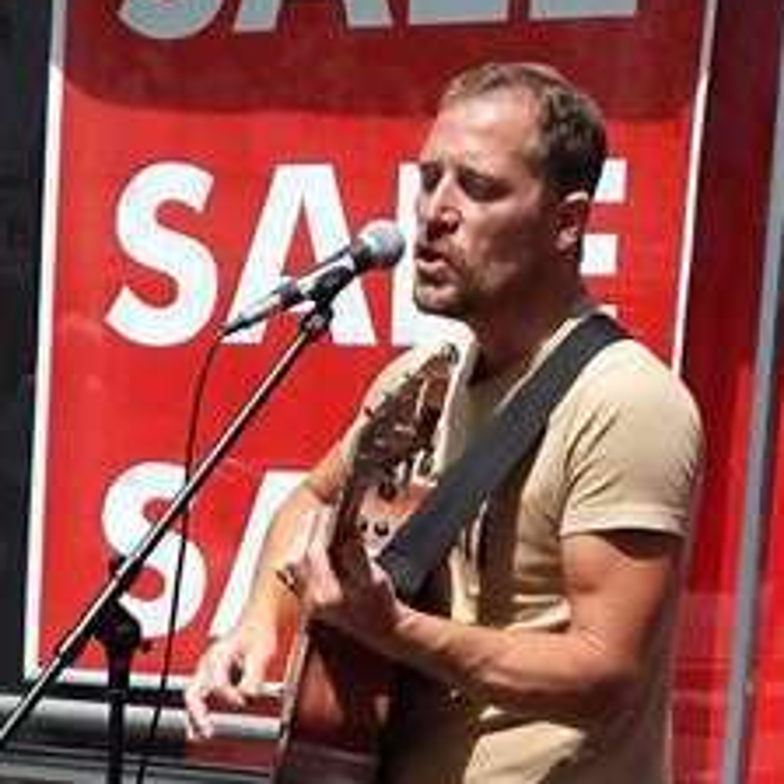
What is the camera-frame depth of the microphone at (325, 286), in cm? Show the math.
Edge pixels: (227, 338), (398, 225)
Actual span across the line of sight ≈ 26.8 cm
Span in pixels = √((398 - 227)² + (338 - 225)²) = 205 px
Focal length ≈ 1980 px
Depth = focal length · actual span / span in pixels = 1980 · 26.8 / 205 = 258.8 cm
